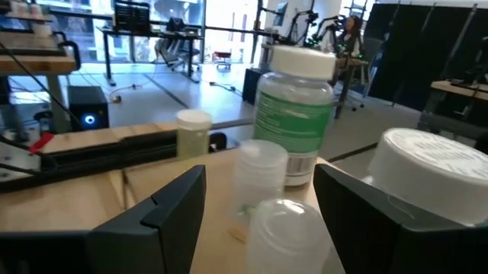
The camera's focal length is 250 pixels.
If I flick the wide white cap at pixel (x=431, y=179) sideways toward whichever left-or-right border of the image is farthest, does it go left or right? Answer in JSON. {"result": "left"}
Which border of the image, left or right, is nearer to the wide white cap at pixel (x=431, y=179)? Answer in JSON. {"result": "right"}
